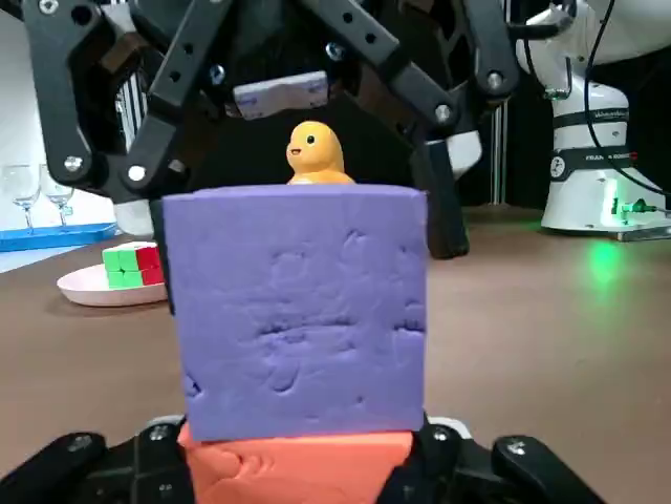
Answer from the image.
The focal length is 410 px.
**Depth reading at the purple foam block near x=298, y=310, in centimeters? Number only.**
9.7

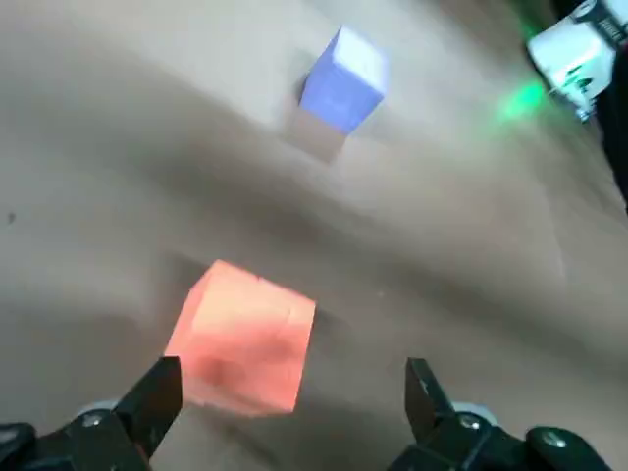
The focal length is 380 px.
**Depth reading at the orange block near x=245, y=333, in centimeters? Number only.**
19.1

